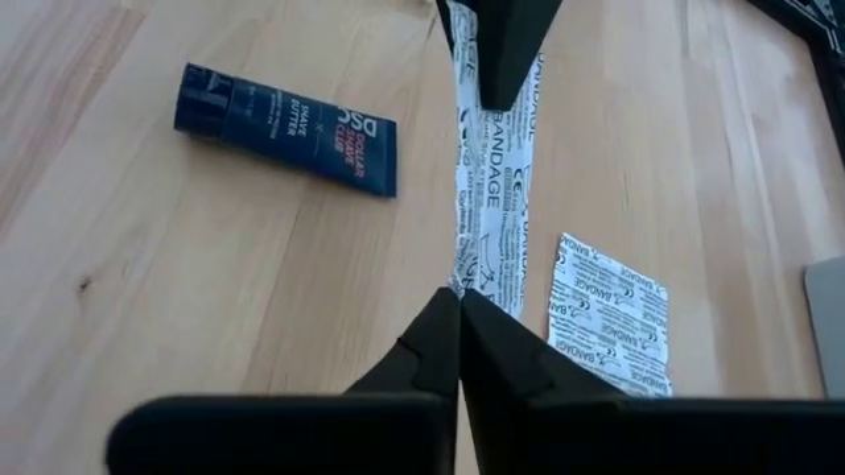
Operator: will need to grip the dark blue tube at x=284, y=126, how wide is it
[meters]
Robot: About 0.032 m.
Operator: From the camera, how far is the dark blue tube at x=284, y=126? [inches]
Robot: About 7.4 in.
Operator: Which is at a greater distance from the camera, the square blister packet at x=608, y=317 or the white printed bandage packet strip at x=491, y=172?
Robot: The square blister packet.
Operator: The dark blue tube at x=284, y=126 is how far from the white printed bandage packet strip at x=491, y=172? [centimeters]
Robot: About 10.6 cm.
